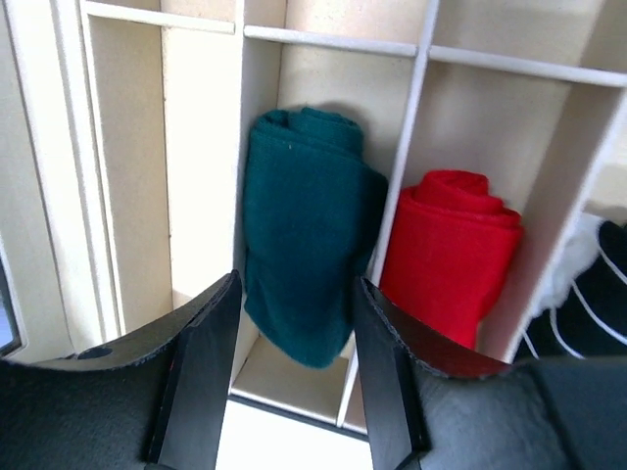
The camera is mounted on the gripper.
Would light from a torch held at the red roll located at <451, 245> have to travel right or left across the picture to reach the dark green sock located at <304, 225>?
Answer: left
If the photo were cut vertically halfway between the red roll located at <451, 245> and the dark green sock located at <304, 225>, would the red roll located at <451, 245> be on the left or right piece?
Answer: right
